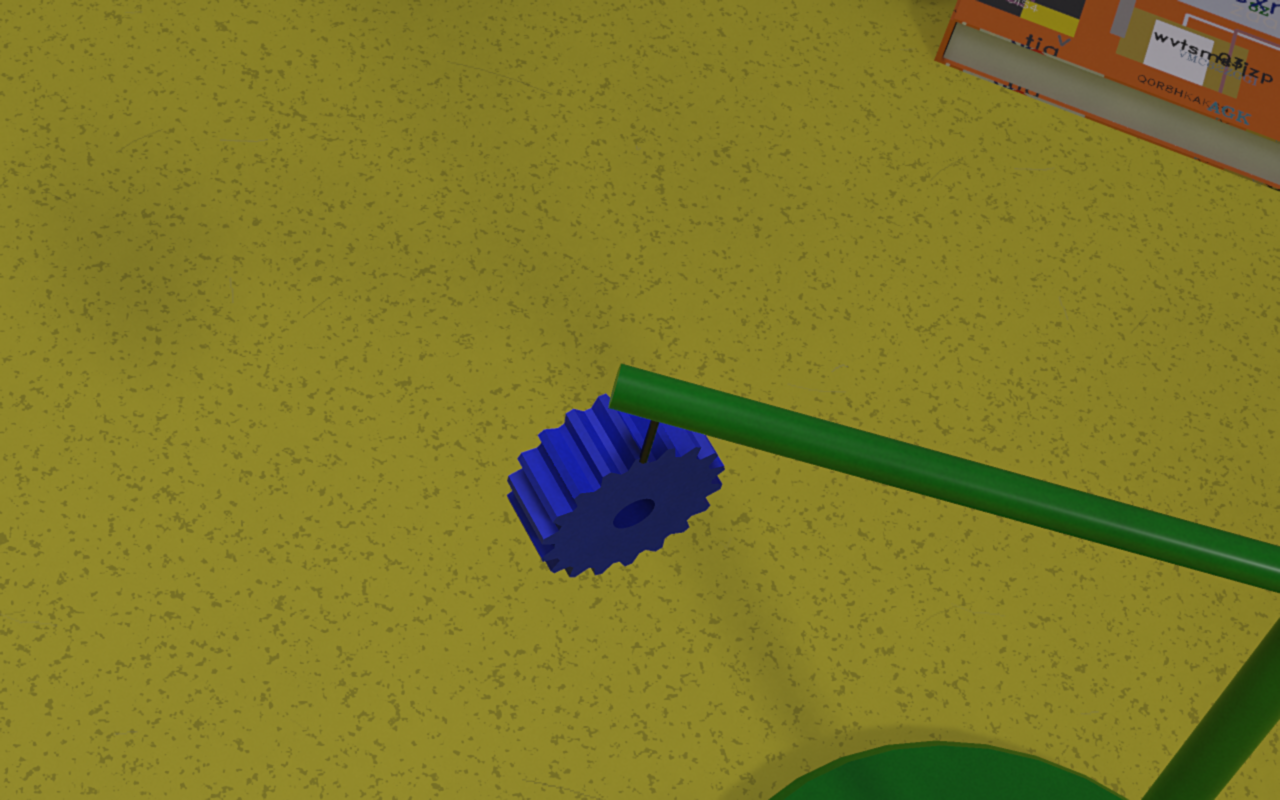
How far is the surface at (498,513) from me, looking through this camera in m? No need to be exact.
0.60m
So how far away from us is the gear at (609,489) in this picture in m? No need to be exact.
0.38m
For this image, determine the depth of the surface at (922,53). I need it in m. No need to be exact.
0.74m
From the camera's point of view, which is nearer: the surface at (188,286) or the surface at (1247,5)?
the surface at (188,286)
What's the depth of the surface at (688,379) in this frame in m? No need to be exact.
0.64m
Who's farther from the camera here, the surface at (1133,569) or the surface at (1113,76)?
the surface at (1113,76)
